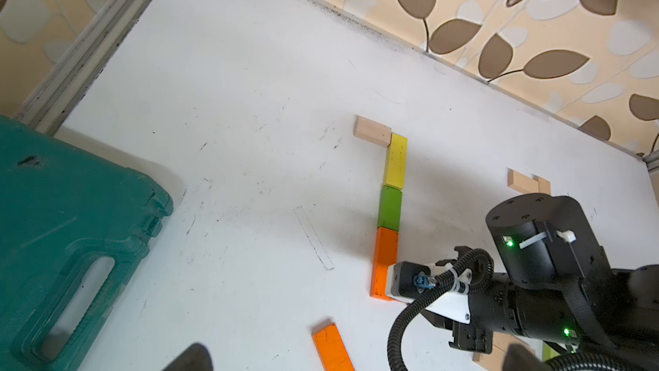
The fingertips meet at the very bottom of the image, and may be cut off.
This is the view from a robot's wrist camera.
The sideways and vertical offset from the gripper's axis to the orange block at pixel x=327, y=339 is 3.6 cm to the left and 22.6 cm down.
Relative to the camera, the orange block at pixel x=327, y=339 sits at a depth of 36.2 cm.
